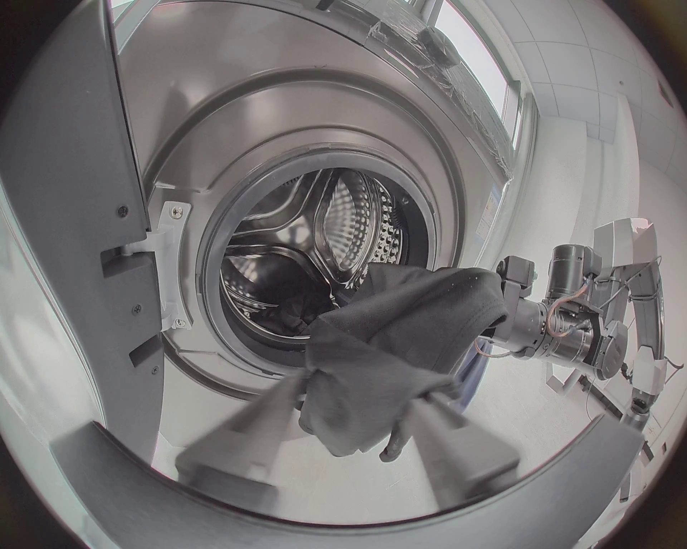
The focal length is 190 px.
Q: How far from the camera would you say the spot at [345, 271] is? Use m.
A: 0.592 meters
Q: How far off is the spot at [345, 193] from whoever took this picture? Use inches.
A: 18.8 inches
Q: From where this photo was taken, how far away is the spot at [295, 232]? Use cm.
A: 44.3 centimeters
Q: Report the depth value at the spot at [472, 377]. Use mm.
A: 496 millimeters
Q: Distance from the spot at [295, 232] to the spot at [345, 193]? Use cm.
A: 17.1 centimeters
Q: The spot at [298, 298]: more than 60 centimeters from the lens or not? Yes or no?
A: No
